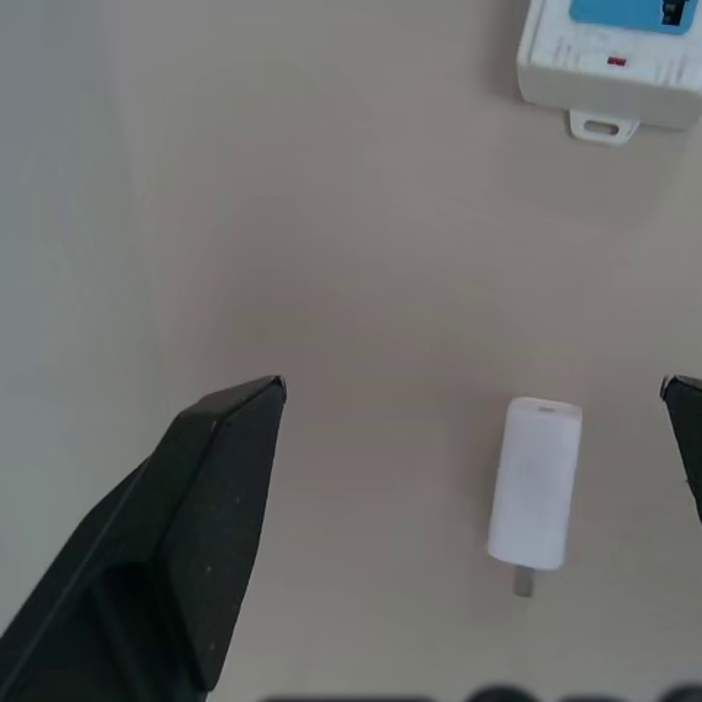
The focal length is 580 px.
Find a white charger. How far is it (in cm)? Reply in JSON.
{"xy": [536, 481], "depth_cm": 17.6}
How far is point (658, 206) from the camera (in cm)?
19.5
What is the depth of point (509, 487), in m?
0.179
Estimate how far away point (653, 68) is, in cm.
16.1
